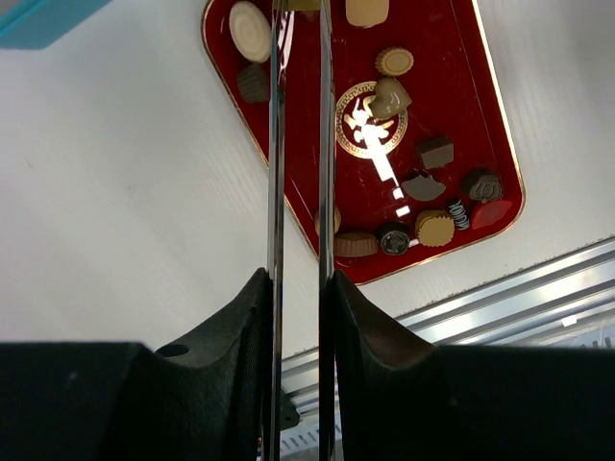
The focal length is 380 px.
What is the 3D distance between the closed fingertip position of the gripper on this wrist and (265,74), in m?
0.173

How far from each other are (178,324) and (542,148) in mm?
355

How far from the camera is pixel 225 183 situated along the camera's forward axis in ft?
1.011

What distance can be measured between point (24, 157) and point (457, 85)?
34.4 centimetres

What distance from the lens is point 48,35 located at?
25.3cm

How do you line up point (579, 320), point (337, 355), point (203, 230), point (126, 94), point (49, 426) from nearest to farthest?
1. point (49, 426)
2. point (337, 355)
3. point (126, 94)
4. point (203, 230)
5. point (579, 320)

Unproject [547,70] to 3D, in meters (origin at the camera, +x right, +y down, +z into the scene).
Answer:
(0.167, -0.113, 0.260)

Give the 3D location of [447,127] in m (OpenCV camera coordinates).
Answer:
(0.103, -0.078, 0.278)

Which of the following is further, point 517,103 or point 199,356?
point 517,103

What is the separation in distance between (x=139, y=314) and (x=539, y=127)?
0.386m

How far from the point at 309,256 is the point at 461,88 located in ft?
0.581

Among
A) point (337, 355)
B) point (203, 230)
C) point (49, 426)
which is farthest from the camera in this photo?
point (203, 230)

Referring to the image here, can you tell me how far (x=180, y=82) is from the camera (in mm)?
275

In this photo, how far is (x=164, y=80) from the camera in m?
0.276

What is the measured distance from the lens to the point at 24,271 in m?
0.355

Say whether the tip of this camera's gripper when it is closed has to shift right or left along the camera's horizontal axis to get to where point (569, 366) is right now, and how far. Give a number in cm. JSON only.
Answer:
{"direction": "right", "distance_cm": 2.7}

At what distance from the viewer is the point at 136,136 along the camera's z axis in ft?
0.966

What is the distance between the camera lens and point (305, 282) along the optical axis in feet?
1.134

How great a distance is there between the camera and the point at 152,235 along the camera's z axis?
332mm

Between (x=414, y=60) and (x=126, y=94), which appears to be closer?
(x=414, y=60)

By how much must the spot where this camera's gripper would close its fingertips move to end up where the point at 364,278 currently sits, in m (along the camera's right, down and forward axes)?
(0.051, 0.020, 0.170)

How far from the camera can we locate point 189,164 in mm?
302

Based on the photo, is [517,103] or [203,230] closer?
[517,103]

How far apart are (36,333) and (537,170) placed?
0.497 m

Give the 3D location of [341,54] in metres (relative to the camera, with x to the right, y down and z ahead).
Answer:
(0.023, -0.124, 0.260)

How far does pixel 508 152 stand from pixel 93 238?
1.144 feet

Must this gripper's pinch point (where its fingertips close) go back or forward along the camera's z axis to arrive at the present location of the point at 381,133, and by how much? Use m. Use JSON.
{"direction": "forward", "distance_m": 0.133}
